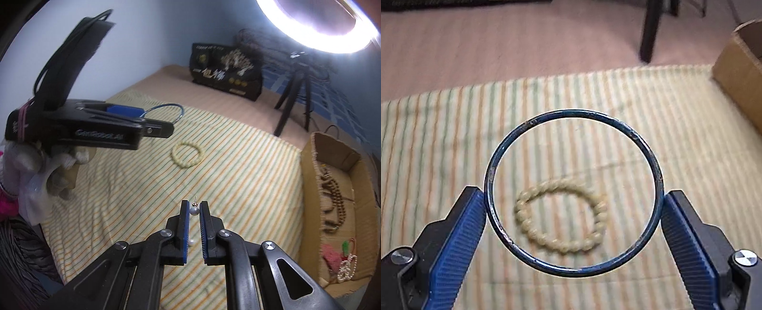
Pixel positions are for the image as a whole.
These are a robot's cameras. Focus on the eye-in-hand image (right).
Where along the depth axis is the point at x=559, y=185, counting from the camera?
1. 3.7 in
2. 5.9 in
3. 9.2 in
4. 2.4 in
3. 9.2 in

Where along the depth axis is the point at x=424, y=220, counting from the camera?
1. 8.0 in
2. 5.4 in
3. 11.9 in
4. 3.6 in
1. 8.0 in

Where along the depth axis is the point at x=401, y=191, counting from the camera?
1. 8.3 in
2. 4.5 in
1. 8.3 in

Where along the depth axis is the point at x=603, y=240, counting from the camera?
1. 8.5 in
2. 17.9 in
1. 8.5 in

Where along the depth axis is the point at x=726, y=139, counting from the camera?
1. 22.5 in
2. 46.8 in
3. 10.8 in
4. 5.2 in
3. 10.8 in

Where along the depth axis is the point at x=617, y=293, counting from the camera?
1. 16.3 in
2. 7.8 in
2. 7.8 in

